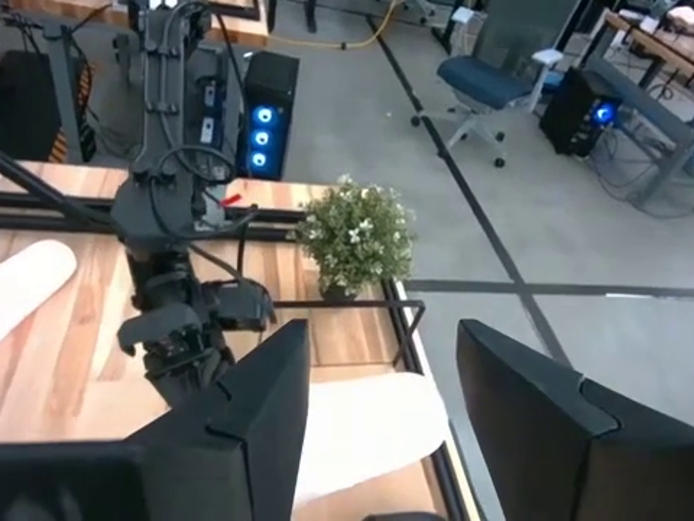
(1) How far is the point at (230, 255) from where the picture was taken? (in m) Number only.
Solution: 0.830
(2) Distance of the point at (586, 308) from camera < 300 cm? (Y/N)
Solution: Y
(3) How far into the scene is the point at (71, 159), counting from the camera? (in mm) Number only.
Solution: 1833
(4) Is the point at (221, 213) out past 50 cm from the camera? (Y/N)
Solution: Y
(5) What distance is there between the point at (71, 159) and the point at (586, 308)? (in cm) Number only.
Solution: 241.4
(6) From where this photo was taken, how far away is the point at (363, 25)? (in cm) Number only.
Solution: 468.7
